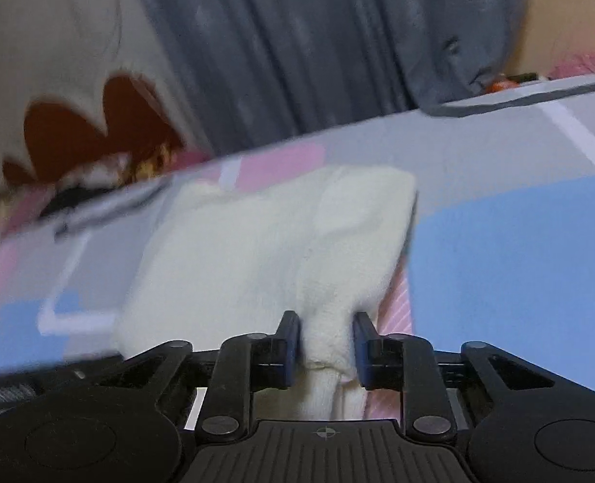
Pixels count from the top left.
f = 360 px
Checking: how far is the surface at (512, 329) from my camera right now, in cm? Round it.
Roughly 15 centimeters from the viewpoint.
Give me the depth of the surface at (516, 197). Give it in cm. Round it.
21 centimeters.
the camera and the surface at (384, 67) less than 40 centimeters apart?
No
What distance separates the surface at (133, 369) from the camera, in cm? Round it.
The surface at (133, 369) sits about 8 centimeters away.
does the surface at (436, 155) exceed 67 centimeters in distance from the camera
No
